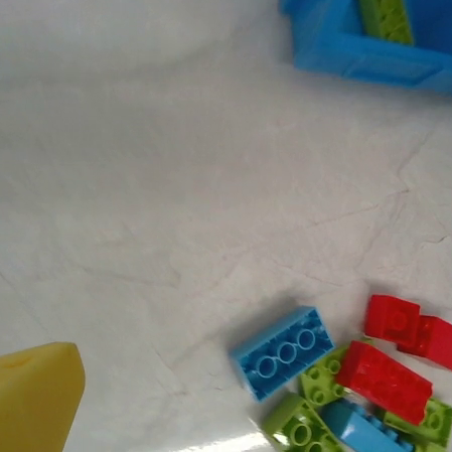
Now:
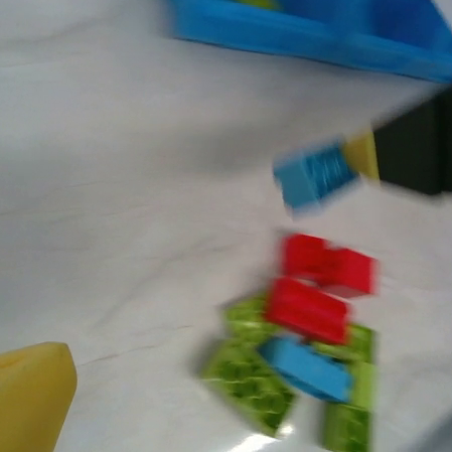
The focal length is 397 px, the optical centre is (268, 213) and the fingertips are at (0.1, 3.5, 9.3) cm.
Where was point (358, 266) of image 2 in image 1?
[447, 340]
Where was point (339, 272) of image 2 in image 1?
[425, 343]
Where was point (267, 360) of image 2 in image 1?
[331, 430]
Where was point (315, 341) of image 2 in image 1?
[384, 412]
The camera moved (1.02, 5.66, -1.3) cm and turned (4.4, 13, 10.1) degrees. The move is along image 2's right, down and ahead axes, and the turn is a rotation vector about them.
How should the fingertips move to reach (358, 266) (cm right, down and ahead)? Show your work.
Same point in image 1: (447, 340)
Lens distortion: small
Without the rotation = (447, 340) rotated by (-4.4, -13, -10.1) degrees = (371, 339)
Parallax in y = 339 − 266 = 73 px
Pixels from centre = 339 − 213 = 126 px
Depth = (focal length × move down − pixels from centre × move ahead) ÷ parallax = (397 × 5.66 − 126 × (-1.3)) ÷ 73 = (2247.02 − (-163.8)) ÷ 73 = 2410.82 ÷ 73 = 33.0 cm
Right of the camera = (x − centre x) × depth ÷ focal length = (358 − 268) × 33.0 ÷ 397 = 7.5 cm
Down from the camera = (y − centre y) × depth ÷ focal length = (266 − 213) × 33.0 ÷ 397 = 4.4 cm
Offset = (right, down, depth) − fingertips = (7.5, 4.4, 33.0) − (0.1, 3.5, 9.3) = (7.4, 0.9, 23.7) cm
Would the fingertips close on that exact spot? no
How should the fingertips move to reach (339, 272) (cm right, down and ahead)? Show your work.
Same point in image 1: (425, 343)
Lens distortion: small
Without the rotation = (425, 343) rotated by (-4.4, -13, -10.1) degrees = (352, 347)
Parallax in y = 347 − 272 = 75 px
Pixels from centre = 347 − 213 = 134 px
Depth = (focal length × move down − pixels from centre × move ahead) ÷ parallax = (397 × 5.66 − 134 × (-1.3)) ÷ 75 = (2247.02 − (-174.2)) ÷ 75 = 2421.22 ÷ 75 = 32.3 cm
Right of the camera = (x − centre x) × depth ÷ focal length = (339 − 268) × 32.3 ÷ 397 = 5.8 cm
Down from the camera = (y − centre y) × depth ÷ focal length = (272 − 213) × 32.3 ÷ 397 = 4.8 cm
Offset = (right, down, depth) − fingertips = (5.8, 4.8, 32.3) − (0.1, 3.5, 9.3) = (5.7, 1.3, 23.0) cm
Would the fingertips close on that exact spot? no
